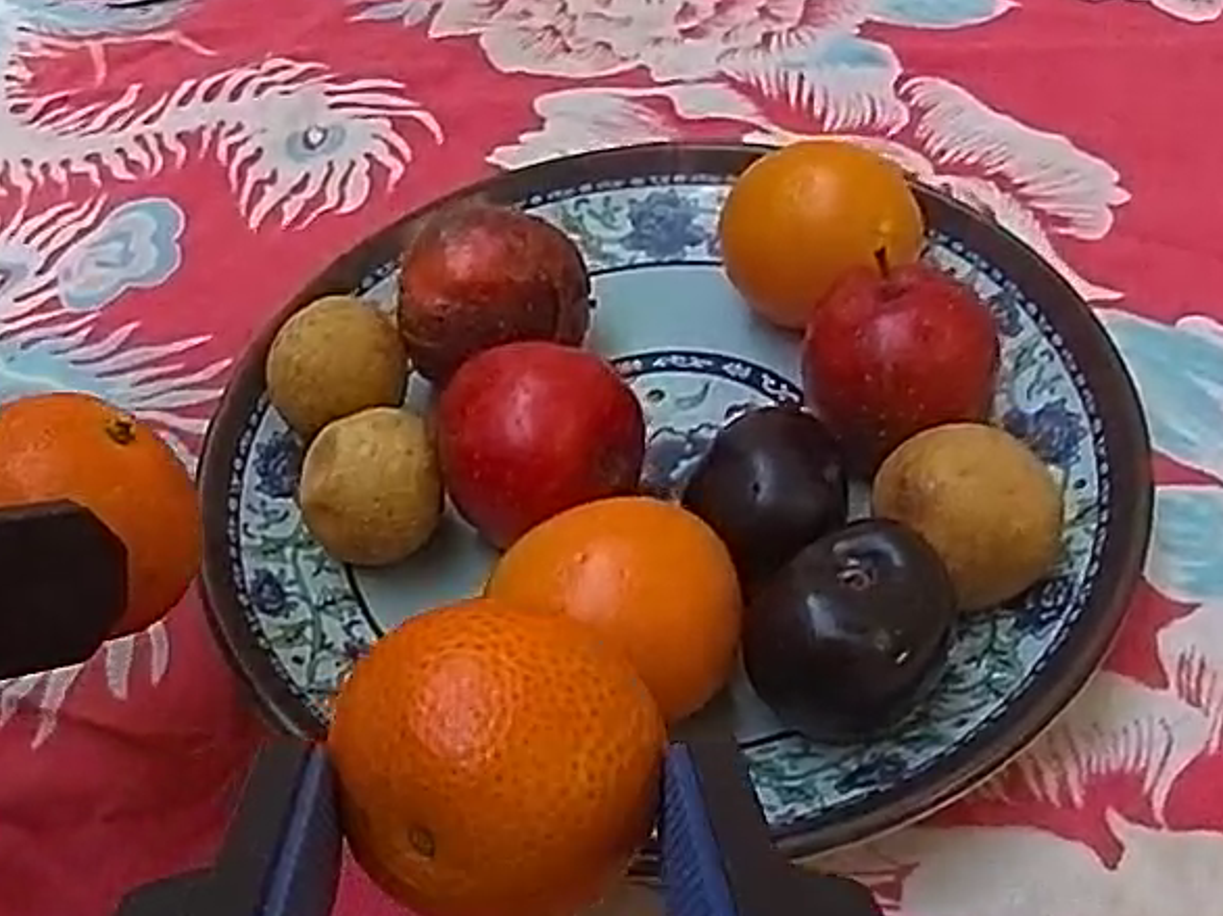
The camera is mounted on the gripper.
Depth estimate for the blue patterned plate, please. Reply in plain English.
It's about 22.3 cm away.
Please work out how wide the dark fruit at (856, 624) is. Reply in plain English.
Maybe 2.8 cm.
